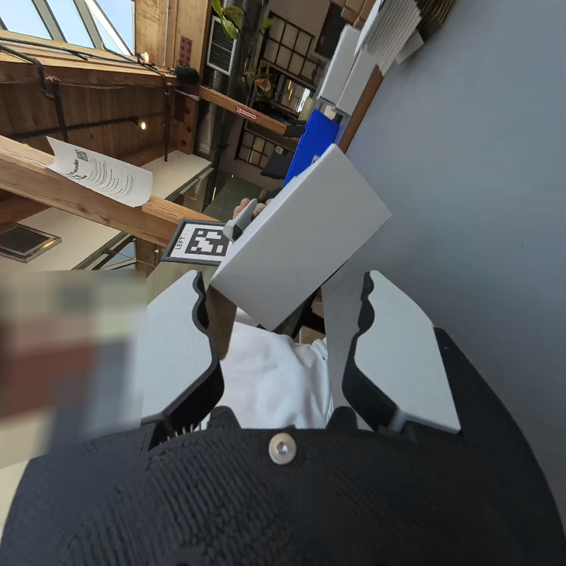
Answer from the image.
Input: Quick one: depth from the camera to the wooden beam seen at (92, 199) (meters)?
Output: It's about 1.11 meters away.
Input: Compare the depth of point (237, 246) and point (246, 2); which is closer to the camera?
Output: Point (237, 246) is closest.
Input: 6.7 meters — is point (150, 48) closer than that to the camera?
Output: Yes.
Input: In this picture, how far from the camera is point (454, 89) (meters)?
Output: About 0.31 meters.
